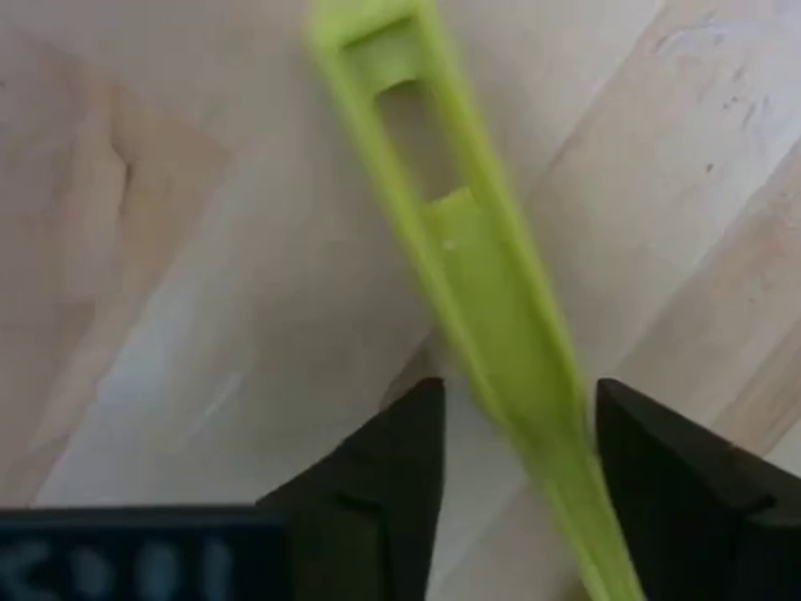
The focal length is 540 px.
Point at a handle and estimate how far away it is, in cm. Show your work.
Pixel: (494, 318)
Endpoints: (439, 317), (547, 272)
Size in the image = √((547 − 439)² + (317 − 272)²) = 117 px
True size ≈ 2.2 cm
Depth = focal length × true size / size in the image = 540 × 2.2 / 117 = 10.2 cm
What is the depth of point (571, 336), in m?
0.119
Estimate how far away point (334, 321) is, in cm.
9.6
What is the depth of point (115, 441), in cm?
9.1
